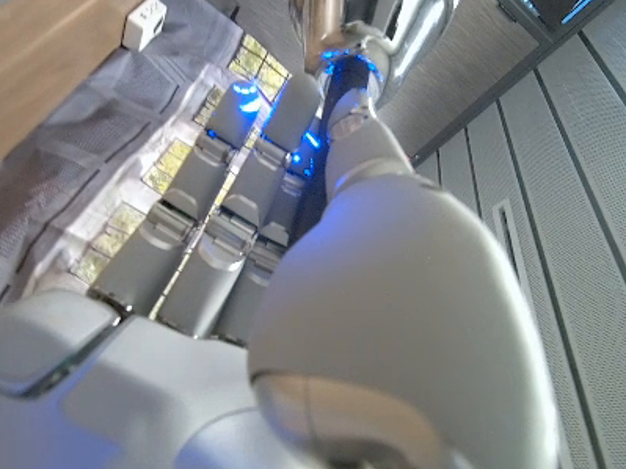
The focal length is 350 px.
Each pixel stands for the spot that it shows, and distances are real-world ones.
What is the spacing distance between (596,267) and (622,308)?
0.507 feet

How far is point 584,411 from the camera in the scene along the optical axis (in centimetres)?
110.7

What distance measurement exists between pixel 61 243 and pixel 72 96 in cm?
37.5

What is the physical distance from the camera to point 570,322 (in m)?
1.26

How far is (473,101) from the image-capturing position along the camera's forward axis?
216.4 cm

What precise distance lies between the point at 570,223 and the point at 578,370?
0.52 m

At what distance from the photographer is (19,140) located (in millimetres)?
580

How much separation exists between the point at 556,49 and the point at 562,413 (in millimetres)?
1581

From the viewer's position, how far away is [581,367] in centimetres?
117.2

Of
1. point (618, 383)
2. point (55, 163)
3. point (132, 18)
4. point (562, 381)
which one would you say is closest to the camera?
point (55, 163)

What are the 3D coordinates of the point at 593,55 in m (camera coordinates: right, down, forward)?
(1.170, -0.695, 1.741)

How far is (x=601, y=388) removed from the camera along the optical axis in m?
1.11

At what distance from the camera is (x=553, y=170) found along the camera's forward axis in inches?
64.43

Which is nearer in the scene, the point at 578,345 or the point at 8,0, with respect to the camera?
the point at 8,0

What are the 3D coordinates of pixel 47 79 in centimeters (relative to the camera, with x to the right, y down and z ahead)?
(-48.6, -26.4, 59.0)

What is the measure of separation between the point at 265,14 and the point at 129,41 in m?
1.43

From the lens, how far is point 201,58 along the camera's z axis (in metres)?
0.96

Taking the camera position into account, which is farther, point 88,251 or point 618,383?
point 618,383

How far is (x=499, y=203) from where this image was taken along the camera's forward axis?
177.7 centimetres

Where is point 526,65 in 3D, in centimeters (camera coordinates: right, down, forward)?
(101.8, -75.8, 194.7)

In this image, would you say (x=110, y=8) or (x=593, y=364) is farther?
(x=593, y=364)

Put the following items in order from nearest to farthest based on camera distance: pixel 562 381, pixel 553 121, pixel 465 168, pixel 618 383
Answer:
pixel 618 383 < pixel 562 381 < pixel 553 121 < pixel 465 168

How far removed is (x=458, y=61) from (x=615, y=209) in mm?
1035
